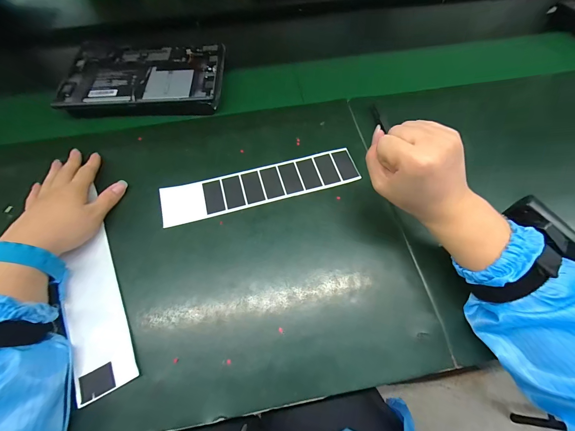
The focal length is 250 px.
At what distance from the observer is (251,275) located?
29.8 centimetres

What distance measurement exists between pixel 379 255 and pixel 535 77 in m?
0.458

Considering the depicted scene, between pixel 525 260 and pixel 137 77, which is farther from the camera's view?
pixel 137 77

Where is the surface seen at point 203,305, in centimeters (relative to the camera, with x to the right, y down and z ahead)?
(-9.3, 9.9, 28.0)

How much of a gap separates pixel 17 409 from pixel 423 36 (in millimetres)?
1027

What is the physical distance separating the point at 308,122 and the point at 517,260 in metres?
0.307

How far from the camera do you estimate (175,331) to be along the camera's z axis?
266 millimetres

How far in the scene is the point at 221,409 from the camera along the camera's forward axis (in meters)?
0.242

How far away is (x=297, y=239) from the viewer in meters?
0.319

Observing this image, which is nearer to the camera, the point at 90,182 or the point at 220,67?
the point at 90,182

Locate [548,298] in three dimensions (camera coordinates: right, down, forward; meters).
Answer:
(0.222, 0.071, 0.215)

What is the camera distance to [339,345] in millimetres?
261

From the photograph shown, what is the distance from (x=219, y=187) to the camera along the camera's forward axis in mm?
349

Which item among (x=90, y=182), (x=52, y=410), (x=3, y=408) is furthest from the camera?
(x=90, y=182)

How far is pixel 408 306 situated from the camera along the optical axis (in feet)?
0.920

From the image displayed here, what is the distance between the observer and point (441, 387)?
2.769 feet

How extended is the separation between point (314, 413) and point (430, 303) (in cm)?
26.3

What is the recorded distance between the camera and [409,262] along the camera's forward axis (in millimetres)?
303

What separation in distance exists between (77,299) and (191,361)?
0.152 metres

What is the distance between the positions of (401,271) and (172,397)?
274mm

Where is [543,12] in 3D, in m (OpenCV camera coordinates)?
(0.556, -0.441, 0.550)

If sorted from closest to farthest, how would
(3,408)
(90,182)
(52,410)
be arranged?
(3,408) → (52,410) → (90,182)

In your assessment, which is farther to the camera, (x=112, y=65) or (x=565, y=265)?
(x=112, y=65)
